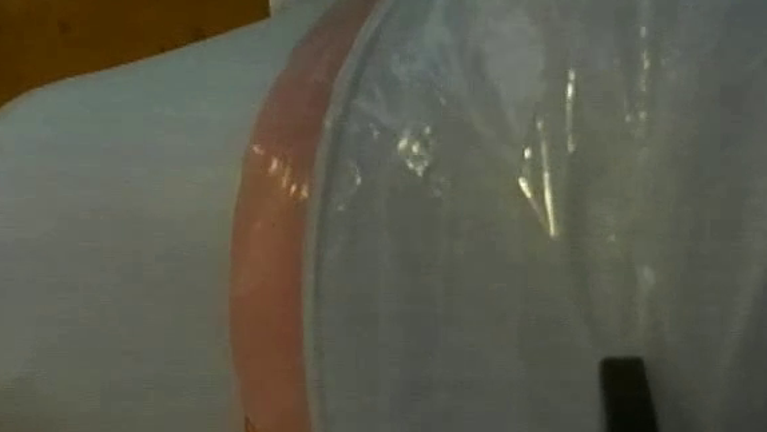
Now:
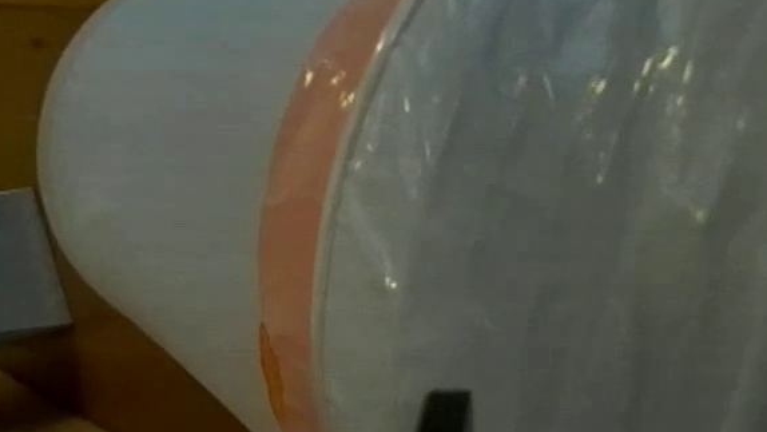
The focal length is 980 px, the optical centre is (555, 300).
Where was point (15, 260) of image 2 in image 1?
out of view
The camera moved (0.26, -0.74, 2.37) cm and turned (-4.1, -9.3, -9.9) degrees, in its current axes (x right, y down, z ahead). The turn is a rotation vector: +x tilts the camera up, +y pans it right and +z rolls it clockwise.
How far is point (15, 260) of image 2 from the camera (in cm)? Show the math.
In image 1: out of view, so can't triangulate
Depth by eye ~ 73.6 cm
